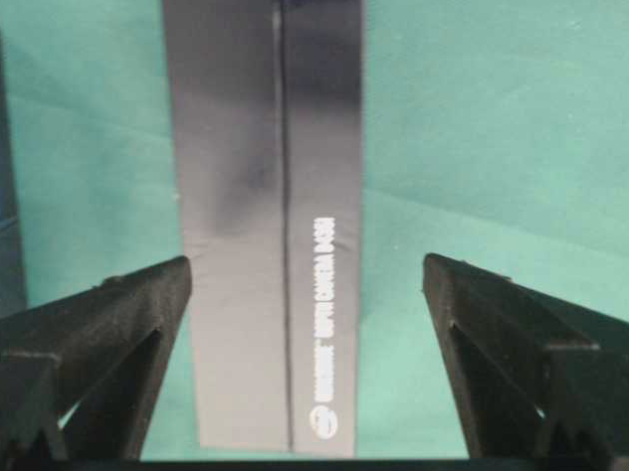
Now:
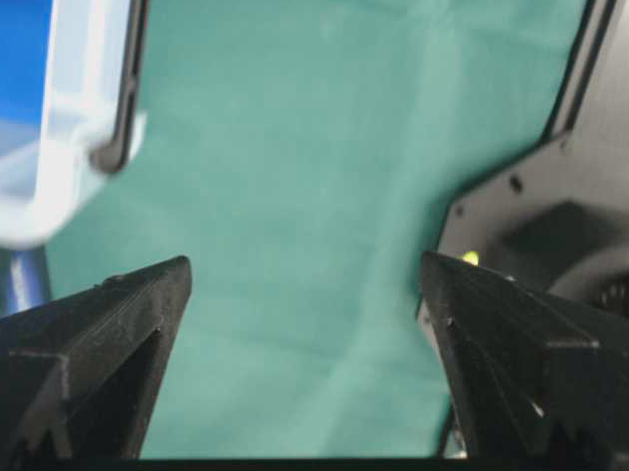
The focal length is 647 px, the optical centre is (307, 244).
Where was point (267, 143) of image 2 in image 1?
out of view
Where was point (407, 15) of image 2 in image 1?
out of view
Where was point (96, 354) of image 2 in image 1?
on the gripper
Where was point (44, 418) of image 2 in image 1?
on the gripper
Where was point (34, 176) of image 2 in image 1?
out of view
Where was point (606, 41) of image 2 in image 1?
out of view
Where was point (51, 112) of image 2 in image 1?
out of view
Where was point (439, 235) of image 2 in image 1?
out of view
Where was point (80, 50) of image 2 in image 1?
out of view
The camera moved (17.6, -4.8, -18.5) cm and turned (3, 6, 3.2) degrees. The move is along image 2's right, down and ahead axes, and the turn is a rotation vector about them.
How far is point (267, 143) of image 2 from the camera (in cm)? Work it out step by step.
Match in image 1: out of view, so can't triangulate
Depth ~ 43.1 cm
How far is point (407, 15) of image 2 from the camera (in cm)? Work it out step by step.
Match in image 1: out of view, so can't triangulate
Depth ~ 41.1 cm
